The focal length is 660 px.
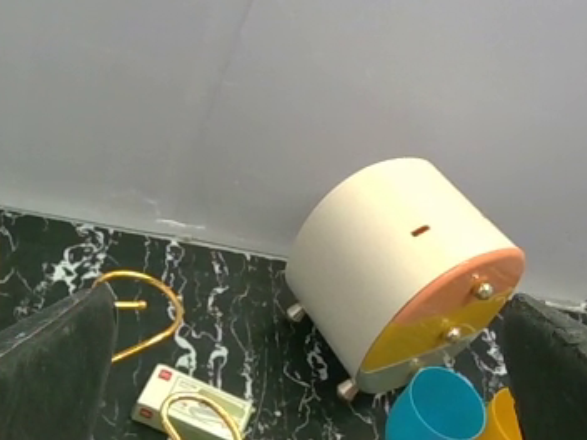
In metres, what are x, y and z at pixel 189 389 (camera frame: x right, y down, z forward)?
(-0.109, 0.178, 0.691)

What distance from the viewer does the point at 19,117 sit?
2.586ft

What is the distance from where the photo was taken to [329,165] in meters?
0.893

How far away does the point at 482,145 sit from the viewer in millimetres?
900

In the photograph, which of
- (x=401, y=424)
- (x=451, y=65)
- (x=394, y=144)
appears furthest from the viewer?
(x=394, y=144)

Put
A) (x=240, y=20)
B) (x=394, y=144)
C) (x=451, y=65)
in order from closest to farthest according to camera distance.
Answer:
(x=240, y=20) → (x=451, y=65) → (x=394, y=144)

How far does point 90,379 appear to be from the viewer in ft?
0.450

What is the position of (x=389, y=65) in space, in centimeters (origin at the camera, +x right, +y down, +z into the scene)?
(11.8, -18.9, 80.1)

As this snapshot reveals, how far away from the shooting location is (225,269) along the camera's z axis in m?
0.893

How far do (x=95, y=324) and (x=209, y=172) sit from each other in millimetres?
744

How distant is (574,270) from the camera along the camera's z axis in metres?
1.098

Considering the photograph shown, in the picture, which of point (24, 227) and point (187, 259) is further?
point (187, 259)

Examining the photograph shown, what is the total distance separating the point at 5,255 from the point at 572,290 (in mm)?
908

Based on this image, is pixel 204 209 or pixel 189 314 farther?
pixel 204 209

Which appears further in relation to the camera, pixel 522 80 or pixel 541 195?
pixel 541 195

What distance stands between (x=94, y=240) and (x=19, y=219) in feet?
0.311

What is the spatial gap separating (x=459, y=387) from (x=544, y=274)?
0.514 metres

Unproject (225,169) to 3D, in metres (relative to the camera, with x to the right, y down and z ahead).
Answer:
(-0.089, -0.068, 0.875)

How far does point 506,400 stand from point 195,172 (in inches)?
18.76

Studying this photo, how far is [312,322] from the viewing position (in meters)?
0.876

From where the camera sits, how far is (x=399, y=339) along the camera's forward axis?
698mm

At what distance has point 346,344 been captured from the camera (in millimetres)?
729

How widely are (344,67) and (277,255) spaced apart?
0.971 feet
